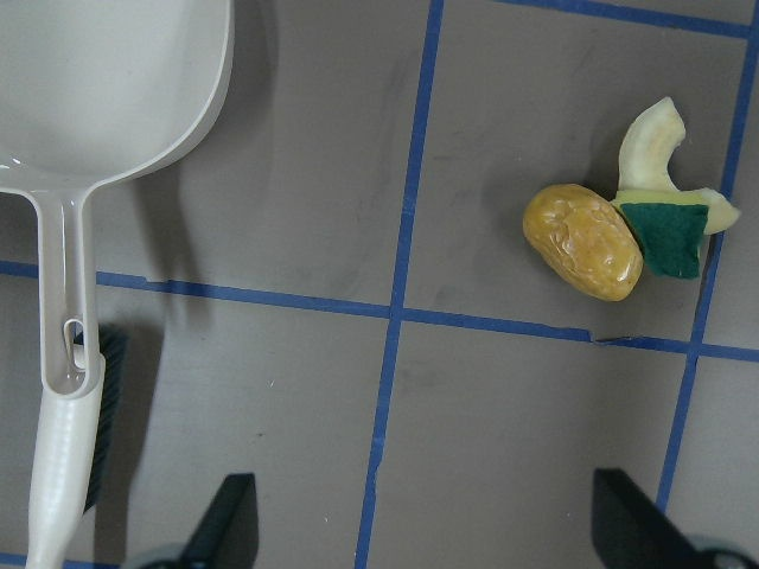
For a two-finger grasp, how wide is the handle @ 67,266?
31 millimetres

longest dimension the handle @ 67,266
127 millimetres

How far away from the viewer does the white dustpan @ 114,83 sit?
392 millimetres

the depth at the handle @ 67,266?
334 millimetres

